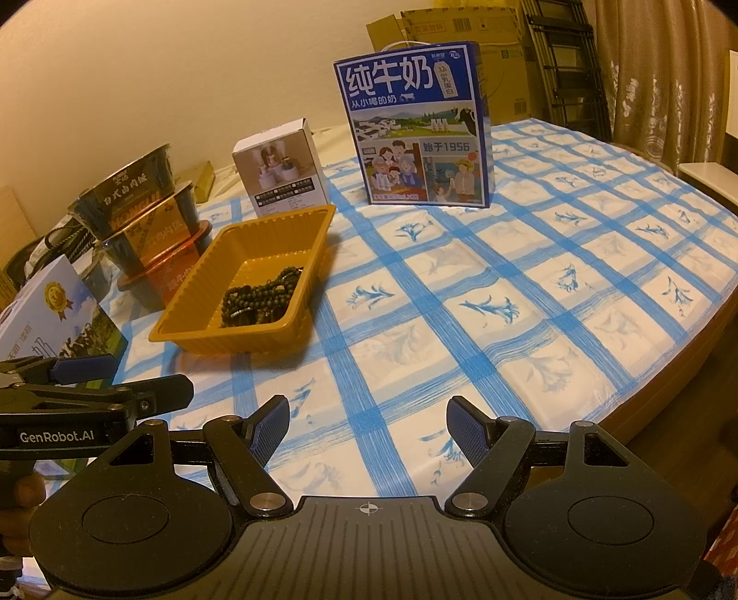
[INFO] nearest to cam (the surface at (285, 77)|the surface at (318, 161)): surface at (318, 161)
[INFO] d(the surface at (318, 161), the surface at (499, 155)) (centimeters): 42.3
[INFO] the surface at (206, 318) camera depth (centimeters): 46.8
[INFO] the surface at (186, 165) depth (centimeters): 114.7
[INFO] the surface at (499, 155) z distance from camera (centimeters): 69.5
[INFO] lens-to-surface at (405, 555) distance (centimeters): 4.3
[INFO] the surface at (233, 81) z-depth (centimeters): 100.9
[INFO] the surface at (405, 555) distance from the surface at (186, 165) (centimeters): 147.4
